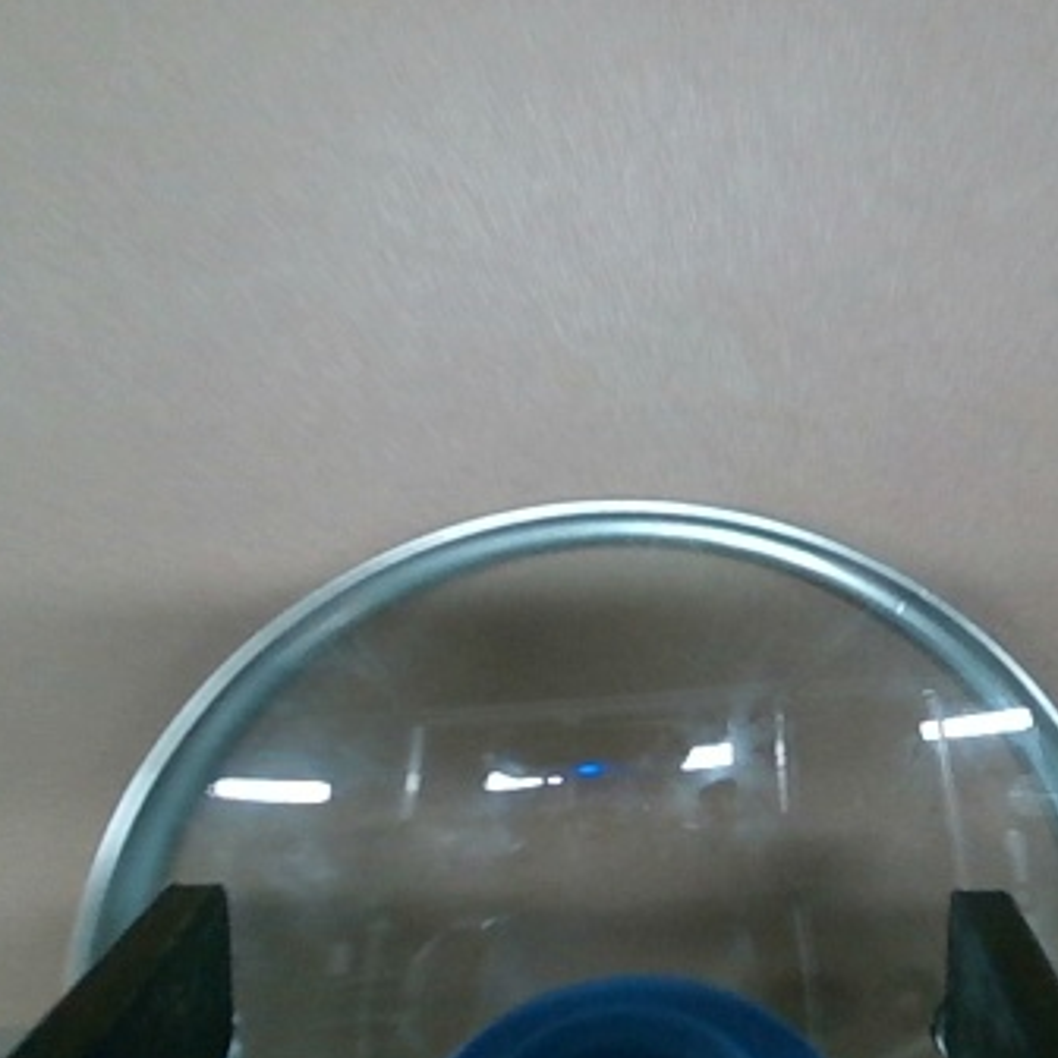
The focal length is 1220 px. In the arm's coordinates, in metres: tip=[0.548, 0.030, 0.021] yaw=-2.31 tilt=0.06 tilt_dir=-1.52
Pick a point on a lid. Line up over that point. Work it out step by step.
Lid: pixel (609, 738)
Where the gripper would land: (594, 912)
Offset right in the picture ≈ 0.001 m
Offset up in the picture ≈ 0.015 m
Picture right, in the arm's axes = (cos(yaw), sin(yaw)) = (cos(-2.31), sin(-2.31)) = (-0.674, -0.739)
Picture up, in the arm's axes = (-sin(yaw), cos(yaw)) = (0.739, -0.674)
Move = offset right × picture right + offset up × picture up = 0.001 × (-0.674, -0.739) + 0.015 × (0.739, -0.674) = (0.010, -0.011) m
New position = tip + move = (0.548, 0.030) + (0.010, -0.011) = (0.558, 0.019) m
Length of the move = √(0.010² + (-0.011)²) = 0.015 m
Already lined up (within 0.02 m)? 0.015 < 0.02, so yes
